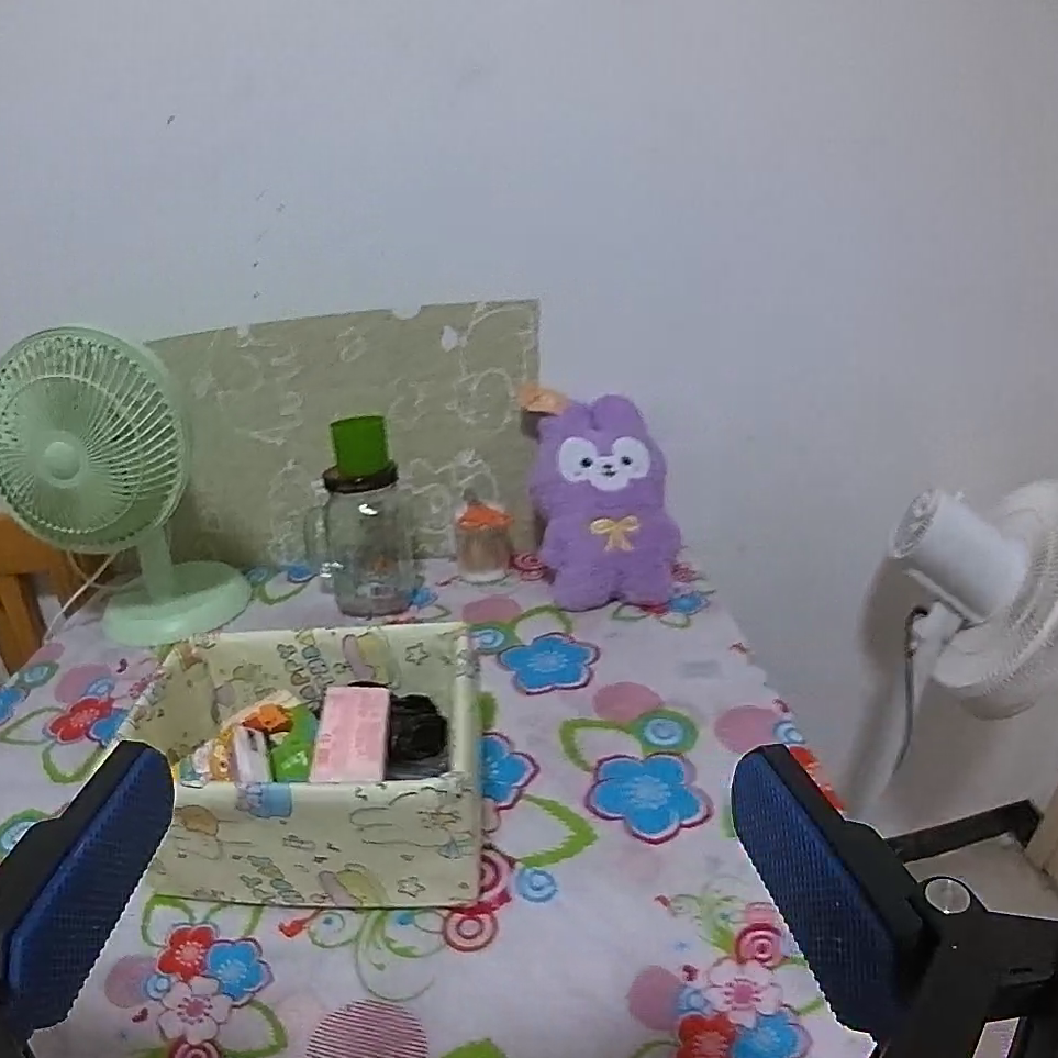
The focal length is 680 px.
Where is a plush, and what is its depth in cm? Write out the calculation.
Position in the image: (611, 544)
Edge pixels: (541, 512), (664, 494)
Size in pixels = sqrt((664 - 541)^2 + (512 - 494)^2) = 124 px
Actual size ≈ 12.2 cm
Depth = focal length * actual size / size in pixels = 680 * 12.2 / 124 = 66.9 cm
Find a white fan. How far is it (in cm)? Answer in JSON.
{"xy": [1020, 579], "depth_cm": 54.0}
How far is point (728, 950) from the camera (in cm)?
28.0
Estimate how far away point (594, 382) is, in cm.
70.0
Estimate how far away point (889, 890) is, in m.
0.07
